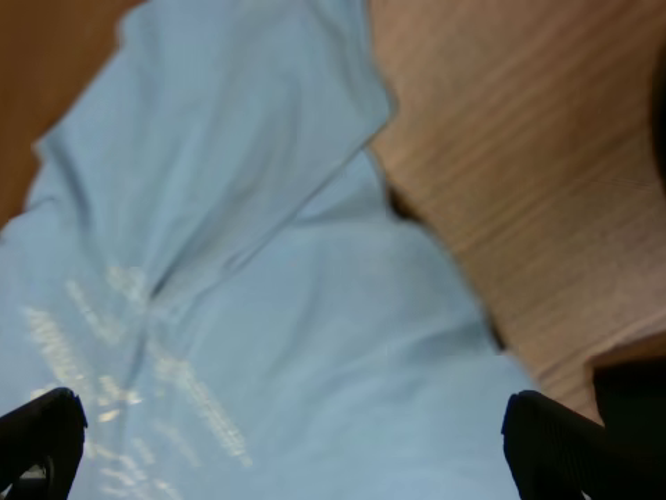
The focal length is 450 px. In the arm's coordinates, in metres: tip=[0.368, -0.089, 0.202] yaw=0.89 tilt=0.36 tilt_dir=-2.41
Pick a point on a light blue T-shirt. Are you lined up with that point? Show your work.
Light blue T-shirt: at (208, 285)
Spot straight below the gripper: (413, 188)
Gap right in the image ≈ -0.152 m
Gap up in the image ≈ -0.094 m
Image right, in the arm's axes = (cos(yaw), sin(yaw)) = (cos(0.89), sin(0.89)) = (0.629, 0.777)
Image up, in the arm's axes = (-sin(yaw), cos(yaw)) = (-0.777, 0.629)
Move = gap right × image right + gap up × image up = -0.152 × (0.629, 0.777) + (-0.094) × (-0.777, 0.629) = (-0.023, -0.177) m
New position = tip + move = (0.368, -0.089) + (-0.023, -0.177) = (0.345, -0.266) m
Distance to move = √((-0.023)² + (-0.177)²) = 0.178 m
Lined up (within 0.02 m)? 0.178 ≥ 0.02, so no
